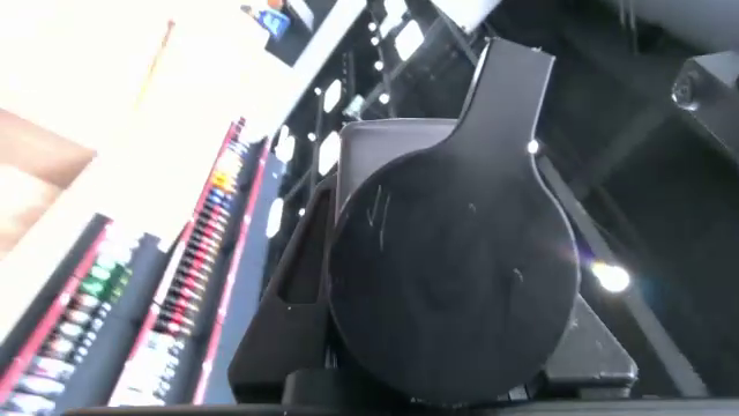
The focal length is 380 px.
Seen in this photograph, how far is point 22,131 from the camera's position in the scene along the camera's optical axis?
2.358 ft

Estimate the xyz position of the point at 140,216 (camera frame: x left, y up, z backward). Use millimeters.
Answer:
(563, -25, -913)

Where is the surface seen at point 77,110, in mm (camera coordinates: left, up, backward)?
(567, 187, -719)

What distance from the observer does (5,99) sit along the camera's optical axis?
67.7 cm

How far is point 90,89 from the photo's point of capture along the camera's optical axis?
2.286 feet

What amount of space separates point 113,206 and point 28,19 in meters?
0.414

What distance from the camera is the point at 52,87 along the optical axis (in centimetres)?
68.6

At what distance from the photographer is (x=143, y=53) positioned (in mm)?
667

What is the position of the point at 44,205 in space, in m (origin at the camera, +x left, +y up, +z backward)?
(0.652, 0.003, -0.741)

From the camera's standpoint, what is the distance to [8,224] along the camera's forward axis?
2.207 feet

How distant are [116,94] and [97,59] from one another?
6.5cm

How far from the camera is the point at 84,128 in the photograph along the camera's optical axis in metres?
0.743

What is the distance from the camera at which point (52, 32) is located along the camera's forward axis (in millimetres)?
630

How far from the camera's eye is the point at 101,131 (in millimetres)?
751
